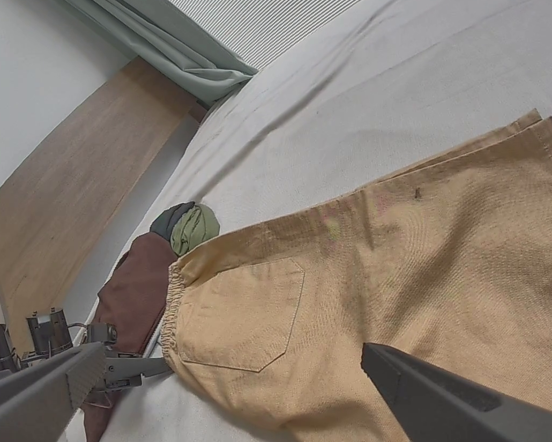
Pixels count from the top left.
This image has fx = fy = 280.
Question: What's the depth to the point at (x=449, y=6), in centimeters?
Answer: 39.5 cm

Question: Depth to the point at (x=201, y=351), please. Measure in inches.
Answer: 10.6 in

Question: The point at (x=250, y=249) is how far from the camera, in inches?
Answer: 13.2 in

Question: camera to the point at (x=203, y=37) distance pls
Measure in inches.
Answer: 41.5 in

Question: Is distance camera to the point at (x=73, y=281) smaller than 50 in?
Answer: Yes

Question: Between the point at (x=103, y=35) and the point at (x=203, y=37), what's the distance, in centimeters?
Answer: 53.1 cm

